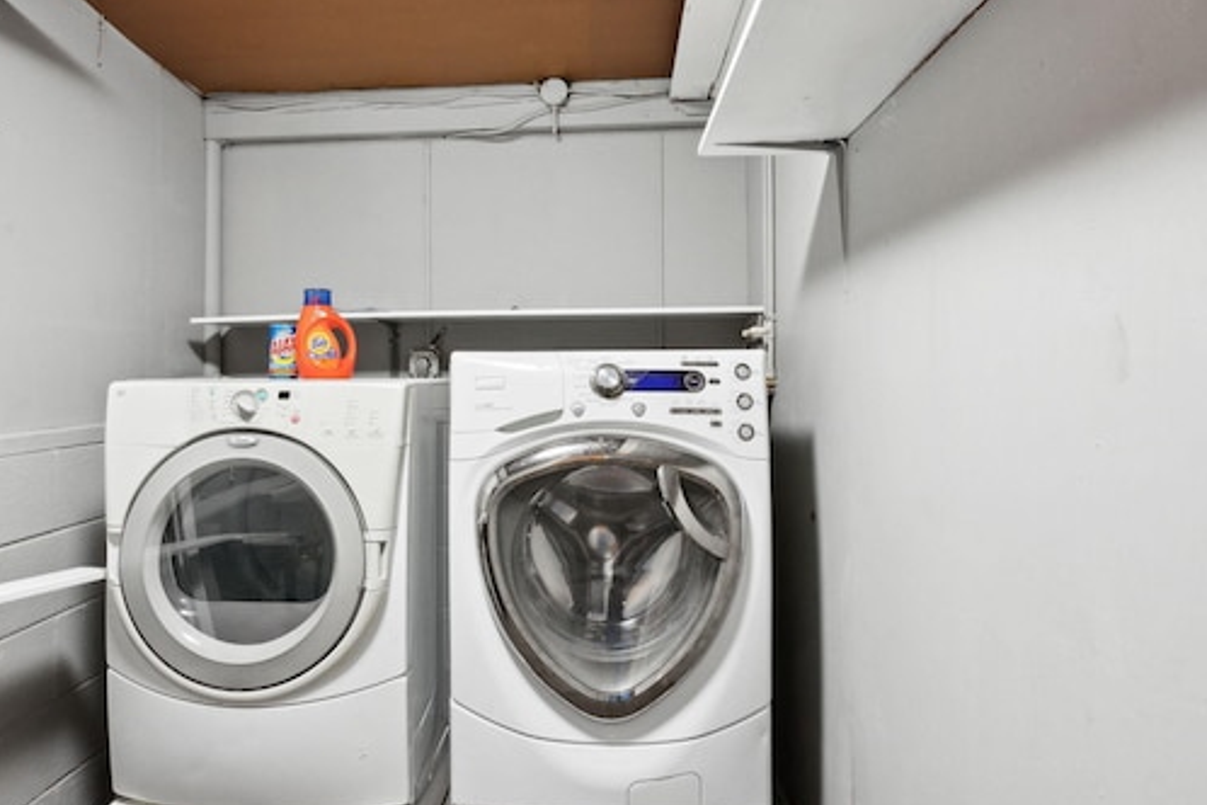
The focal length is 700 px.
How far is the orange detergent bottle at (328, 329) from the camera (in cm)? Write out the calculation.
Edge pixels: (325, 288), (325, 379)
True size ≈ 25.9 cm
Apparent size = 379 − 288 = 91 px
Distance = focal length × true size / apparent size = 700 × 25.9 / 91 = 199.2 cm
